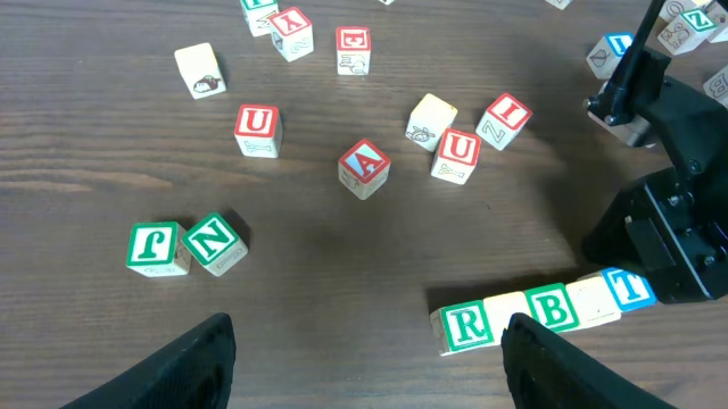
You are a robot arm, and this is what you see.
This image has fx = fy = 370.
Operator question: is the blue-edged block at (630, 289) on the right of the gripper?
A. No B. Yes
B
How much do the fingers need to go left or right to get in line with the green cube at (218, 249)?
A. right by 97 mm B. left by 97 mm
B
Along the approach vector, what's the offset from the TCP to the green cube at (218, 249)?
A. 29 mm B. 14 mm C. 136 mm D. 63 mm
C
Is the blue-edged block at (630, 289) beyond where the jaws end up after a 200 mm advance along their pointing direction?
A. No B. Yes
A
